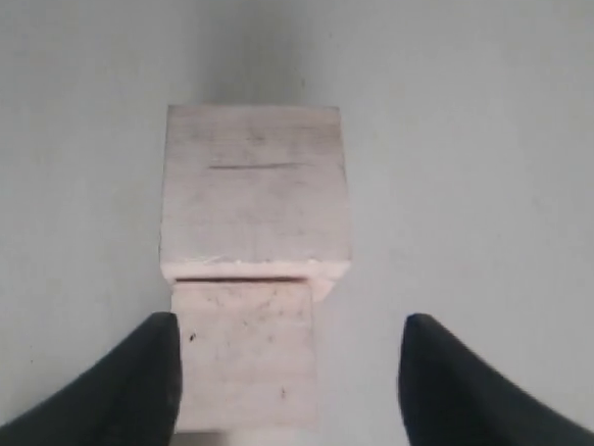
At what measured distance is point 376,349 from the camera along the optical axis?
0.906 ft

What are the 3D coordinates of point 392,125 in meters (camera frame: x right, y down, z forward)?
(0.063, -0.065, 0.332)

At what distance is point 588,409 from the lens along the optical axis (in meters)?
0.278

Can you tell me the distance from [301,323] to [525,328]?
0.144 m

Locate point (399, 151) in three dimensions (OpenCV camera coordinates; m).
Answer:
(0.066, -0.046, 0.325)

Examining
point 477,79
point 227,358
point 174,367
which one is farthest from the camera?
point 477,79

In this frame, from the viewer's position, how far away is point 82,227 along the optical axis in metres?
0.284

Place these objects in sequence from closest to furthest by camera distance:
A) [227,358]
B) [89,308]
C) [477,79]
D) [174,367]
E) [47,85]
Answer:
[174,367]
[227,358]
[89,308]
[47,85]
[477,79]

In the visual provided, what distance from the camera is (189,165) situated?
0.217m

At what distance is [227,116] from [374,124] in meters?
0.133

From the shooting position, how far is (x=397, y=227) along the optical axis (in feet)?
0.998

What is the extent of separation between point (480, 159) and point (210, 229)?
7.93 inches

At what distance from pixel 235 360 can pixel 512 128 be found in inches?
9.65

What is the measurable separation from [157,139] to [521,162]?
0.765ft

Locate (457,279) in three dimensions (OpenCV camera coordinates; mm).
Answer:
(93, 33, 296)

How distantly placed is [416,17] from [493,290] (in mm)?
205

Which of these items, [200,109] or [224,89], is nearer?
[200,109]

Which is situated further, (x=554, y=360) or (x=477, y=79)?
(x=477, y=79)

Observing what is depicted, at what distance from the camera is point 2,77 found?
0.314m

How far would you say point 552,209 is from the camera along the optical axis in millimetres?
320

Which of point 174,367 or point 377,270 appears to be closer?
point 174,367

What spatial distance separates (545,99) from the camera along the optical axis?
0.352 m

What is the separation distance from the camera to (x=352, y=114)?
33.1 cm
